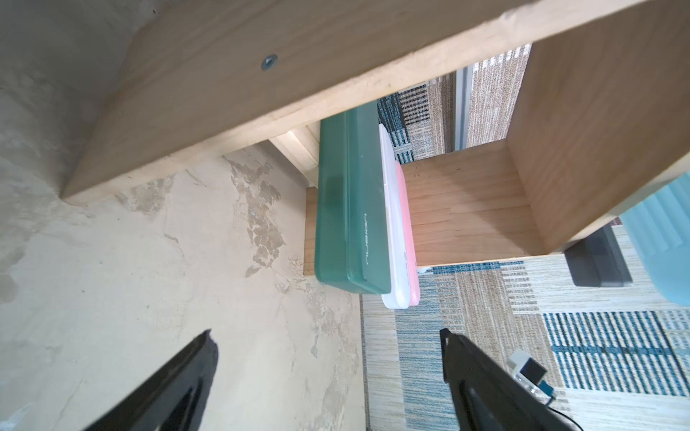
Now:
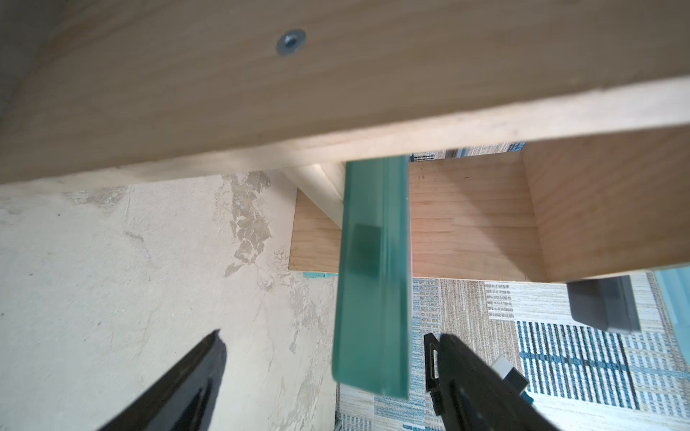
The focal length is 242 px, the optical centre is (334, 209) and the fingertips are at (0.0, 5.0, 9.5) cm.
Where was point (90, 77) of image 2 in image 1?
[145, 109]
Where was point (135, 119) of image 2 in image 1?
[177, 125]
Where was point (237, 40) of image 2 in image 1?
[238, 67]
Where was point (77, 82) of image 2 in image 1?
[136, 114]
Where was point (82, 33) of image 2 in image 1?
[136, 84]
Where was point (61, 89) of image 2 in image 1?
[125, 121]
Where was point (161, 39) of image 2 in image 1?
[190, 76]
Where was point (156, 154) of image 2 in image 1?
[192, 140]
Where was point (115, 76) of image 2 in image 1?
[162, 104]
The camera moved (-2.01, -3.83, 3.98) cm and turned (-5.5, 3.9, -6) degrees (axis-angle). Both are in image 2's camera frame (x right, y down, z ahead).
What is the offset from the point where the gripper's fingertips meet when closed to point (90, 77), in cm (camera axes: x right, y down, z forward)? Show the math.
Match in image 1: (145, 109)
Lens distortion: small
With the camera's turn undone = (145, 109) rotated by (5.5, -3.9, 6) degrees = (120, 51)
Disparity in x = 120 - 90 = 30 px
Pixels from centre = 120 - 334 = -214 px
Depth = (focal length * move right - pixels from centre * move ahead) / disparity = (242 * (-2.01) - (-214) * 3.98) / 30 = (-486.42 - (-851.72)) / 30 = 365.3 / 30 = 12.2 cm
Right of the camera: about -12.3 cm
Down from the camera: about -6.3 cm
Offset = (right, down, depth) - fingertips = (-12.3, -6.3, 12.2) - (0.0, 5.0, 9.5) = (-12.3, -11.3, 2.7) cm
Between the fingers? no
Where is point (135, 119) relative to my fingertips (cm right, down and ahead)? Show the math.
Match in image 1: (177, 125)
Lens distortion: small
With the camera's turn undone = (177, 125) rotated by (5.5, -3.9, 6) degrees = (157, 74)
Disparity in y = 74 - 119 = -45 px
Pixels from centre = 74 - 209 = -135 px
Depth = (focal length * move down - pixels from centre * move ahead) / disparity = (242 * (-3.83) - (-135) * 3.98) / (-45) = (-926.86 - (-537.3)) / (-45) = -389.56 / (-45) = 8.7 cm
Right of the camera: about -7.1 cm
Down from the camera: about -3.0 cm
Offset = (right, down, depth) - fingertips = (-7.1, -3.0, 8.7) - (0.0, 5.0, 9.5) = (-7.1, -8.0, -0.8) cm
Between the fingers? no
